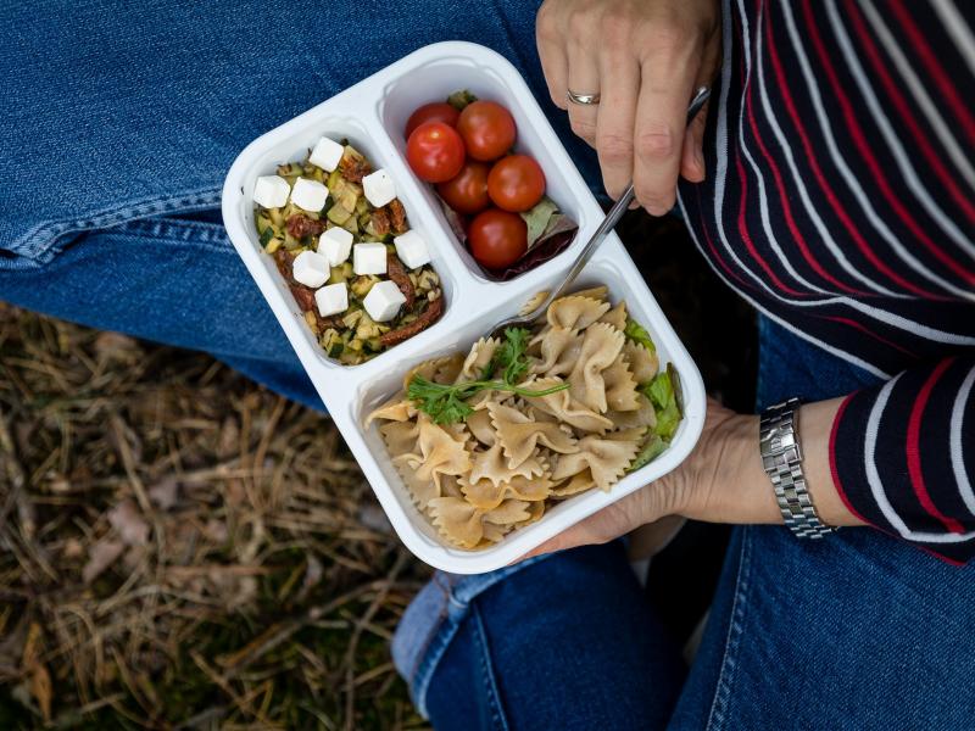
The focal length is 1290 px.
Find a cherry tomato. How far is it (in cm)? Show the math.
Position in the image: (486, 129)
Edge pixels: (473, 101), (500, 156)
Apparent size = √((500 - 473)² + (156 - 101)²) = 61 px
True size ≈ 2.8 cm
Distance from the camera = focal length × true size / apparent size = 1290 × 2.8 / 61 = 59.2 cm
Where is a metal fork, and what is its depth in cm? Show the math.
Position in the image: (594, 240)
Edge pixels: (494, 335), (708, 89)
Apparent size = √((708 - 494)² + (335 - 89)²) = 326 px
True size ≈ 14.3 cm
Distance from the camera = focal length × true size / apparent size = 1290 × 14.3 / 326 = 56.6 cm
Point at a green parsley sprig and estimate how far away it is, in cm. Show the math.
Position in the image: (460, 394)
Edge pixels: (417, 407), (527, 362)
Apparent size = √((527 - 417)² + (407 - 362)²) = 119 px
True size ≈ 5.2 cm
Distance from the camera = focal length × true size / apparent size = 1290 × 5.2 / 119 = 56.4 cm
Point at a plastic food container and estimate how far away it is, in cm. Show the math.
Position in the image: (457, 275)
Edge pixels: (362, 82), (556, 531)
Apparent size = √((556 - 362)² + (531 - 82)²) = 489 px
True size ≈ 22.2 cm
Distance from the camera = focal length × true size / apparent size = 1290 × 22.2 / 489 = 58.6 cm
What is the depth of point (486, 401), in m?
0.570
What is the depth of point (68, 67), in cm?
60.9
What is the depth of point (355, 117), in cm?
58.6
